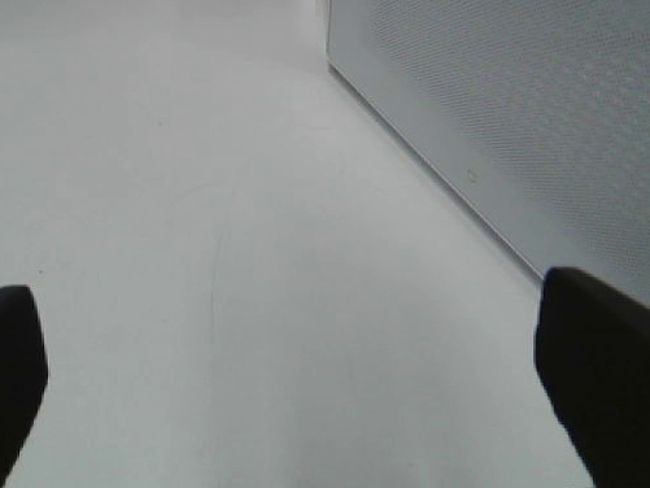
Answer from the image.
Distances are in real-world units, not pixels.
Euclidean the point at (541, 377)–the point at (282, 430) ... 0.251 metres
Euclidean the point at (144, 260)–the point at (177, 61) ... 0.208 metres
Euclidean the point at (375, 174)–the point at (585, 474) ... 0.228 metres
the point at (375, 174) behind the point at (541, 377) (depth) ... 0.344 metres
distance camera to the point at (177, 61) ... 0.540 metres
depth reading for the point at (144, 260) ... 0.419 metres
